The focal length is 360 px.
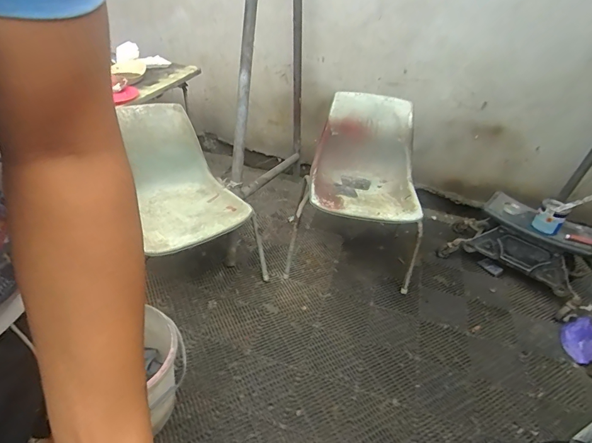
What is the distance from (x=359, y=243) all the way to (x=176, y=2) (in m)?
1.71

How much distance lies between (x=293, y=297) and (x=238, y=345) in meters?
0.32

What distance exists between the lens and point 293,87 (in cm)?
216.4

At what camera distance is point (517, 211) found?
1601 millimetres

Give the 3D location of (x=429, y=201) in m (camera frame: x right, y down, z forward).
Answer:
(0.906, -0.135, 2.424)

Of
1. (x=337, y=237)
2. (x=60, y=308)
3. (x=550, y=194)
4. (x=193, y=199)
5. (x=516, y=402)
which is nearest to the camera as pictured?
(x=60, y=308)

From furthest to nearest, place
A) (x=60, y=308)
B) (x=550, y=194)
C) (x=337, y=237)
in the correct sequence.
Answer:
1. (x=550, y=194)
2. (x=337, y=237)
3. (x=60, y=308)

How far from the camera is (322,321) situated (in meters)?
1.44

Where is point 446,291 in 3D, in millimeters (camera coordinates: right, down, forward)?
(697, 322, 1647)

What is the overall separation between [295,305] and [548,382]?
0.97 meters

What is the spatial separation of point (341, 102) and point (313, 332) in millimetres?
978

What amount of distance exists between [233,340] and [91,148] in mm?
1193

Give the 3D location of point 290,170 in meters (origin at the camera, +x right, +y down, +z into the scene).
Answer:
(-0.036, -0.338, 2.377)

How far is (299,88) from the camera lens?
2096mm

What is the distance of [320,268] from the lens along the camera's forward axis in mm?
1657

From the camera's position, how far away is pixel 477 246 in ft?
5.62

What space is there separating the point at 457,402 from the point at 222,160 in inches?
72.18

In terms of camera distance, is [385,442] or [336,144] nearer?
[385,442]

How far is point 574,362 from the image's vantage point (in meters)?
1.35

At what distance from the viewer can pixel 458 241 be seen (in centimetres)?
170.6

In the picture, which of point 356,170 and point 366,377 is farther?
point 356,170

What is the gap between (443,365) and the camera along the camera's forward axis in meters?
1.33

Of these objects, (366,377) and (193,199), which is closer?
(366,377)
